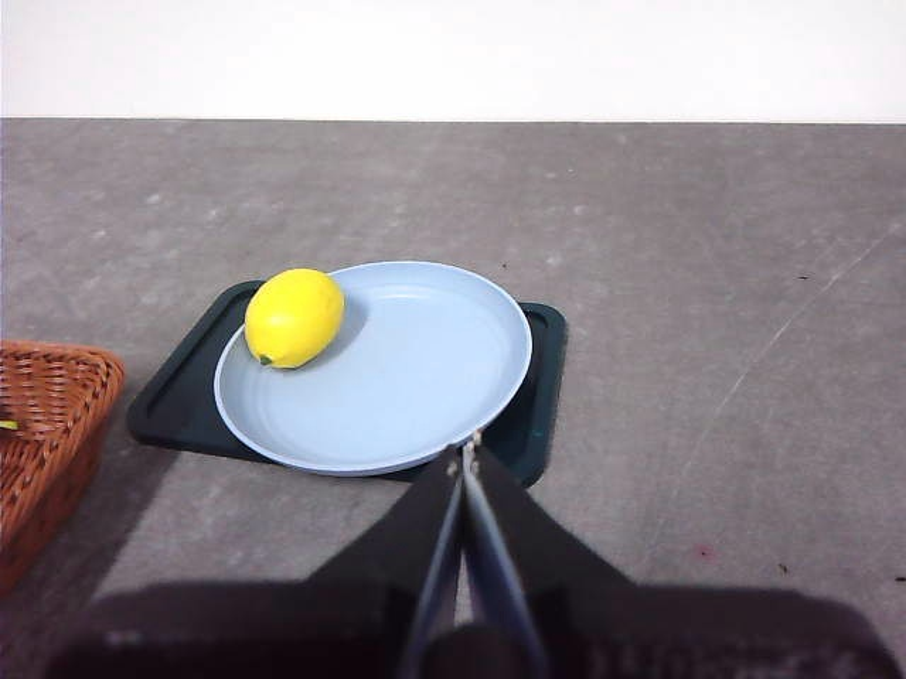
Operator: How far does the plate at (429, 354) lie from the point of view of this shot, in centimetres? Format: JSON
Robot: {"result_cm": 43.0}
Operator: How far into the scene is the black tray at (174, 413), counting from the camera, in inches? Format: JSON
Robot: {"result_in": 16.1}
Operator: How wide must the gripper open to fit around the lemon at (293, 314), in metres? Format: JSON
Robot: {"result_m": 0.060}
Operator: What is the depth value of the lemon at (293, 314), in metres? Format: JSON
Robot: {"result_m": 0.401}
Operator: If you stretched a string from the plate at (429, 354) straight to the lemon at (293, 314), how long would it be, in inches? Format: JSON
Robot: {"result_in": 3.6}
